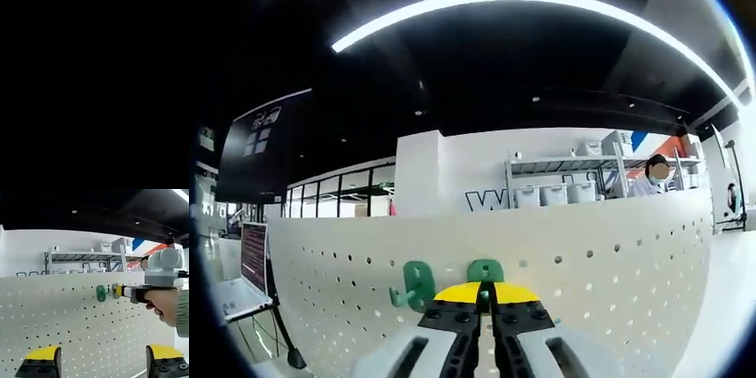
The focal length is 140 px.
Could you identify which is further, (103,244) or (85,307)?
(103,244)

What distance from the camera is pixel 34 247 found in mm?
2640

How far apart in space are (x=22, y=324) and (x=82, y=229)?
3.082 meters

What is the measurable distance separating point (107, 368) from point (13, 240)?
9.654 feet

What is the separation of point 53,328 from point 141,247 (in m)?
4.273

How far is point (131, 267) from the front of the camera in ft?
11.463

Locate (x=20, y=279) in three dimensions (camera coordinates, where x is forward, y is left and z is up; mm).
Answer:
(285, 169, 9)

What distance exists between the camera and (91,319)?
35.3cm

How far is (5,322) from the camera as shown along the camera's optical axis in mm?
260

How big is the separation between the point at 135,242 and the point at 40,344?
420.0 centimetres

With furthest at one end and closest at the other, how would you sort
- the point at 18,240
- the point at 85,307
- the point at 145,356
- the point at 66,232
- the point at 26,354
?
the point at 66,232
the point at 18,240
the point at 145,356
the point at 85,307
the point at 26,354

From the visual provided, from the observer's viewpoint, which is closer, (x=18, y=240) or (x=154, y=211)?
(x=18, y=240)

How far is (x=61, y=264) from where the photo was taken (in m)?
2.870

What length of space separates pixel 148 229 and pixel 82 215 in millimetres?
1996

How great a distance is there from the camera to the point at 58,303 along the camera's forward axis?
32.0 cm

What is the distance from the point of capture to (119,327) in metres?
0.388

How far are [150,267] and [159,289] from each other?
46 millimetres

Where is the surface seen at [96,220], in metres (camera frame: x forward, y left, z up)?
(3.001, -0.025, 1.452)

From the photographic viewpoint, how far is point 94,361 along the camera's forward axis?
0.342m

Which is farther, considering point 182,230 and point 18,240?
point 182,230

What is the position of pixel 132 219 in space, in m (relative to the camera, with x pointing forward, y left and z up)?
(3.223, -0.955, 1.631)

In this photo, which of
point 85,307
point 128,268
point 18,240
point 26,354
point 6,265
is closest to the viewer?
point 26,354

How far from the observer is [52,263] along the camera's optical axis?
277.4 cm
